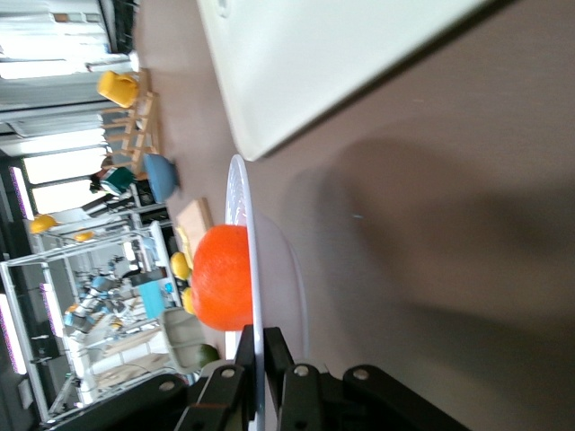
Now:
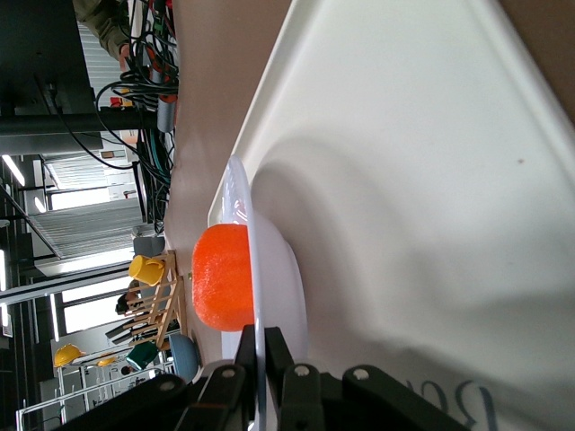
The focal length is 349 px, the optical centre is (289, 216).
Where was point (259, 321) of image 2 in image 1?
moved
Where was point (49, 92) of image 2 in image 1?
out of view
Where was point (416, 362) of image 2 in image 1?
out of view
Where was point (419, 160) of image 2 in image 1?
out of view
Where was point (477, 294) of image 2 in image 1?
out of view
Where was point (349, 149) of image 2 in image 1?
out of view
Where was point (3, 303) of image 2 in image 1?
out of view
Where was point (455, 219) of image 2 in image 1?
out of view
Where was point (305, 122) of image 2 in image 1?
out of view
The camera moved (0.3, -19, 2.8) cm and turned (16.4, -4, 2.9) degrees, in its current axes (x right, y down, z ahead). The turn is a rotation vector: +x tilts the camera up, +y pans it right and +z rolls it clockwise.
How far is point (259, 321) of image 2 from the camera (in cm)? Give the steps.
Same point in image 1: it moved, so can't triangulate
Depth ≈ 14.2 cm
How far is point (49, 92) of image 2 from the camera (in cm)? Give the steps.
Same point in image 1: out of view, so can't triangulate
Depth ≈ 70.5 cm
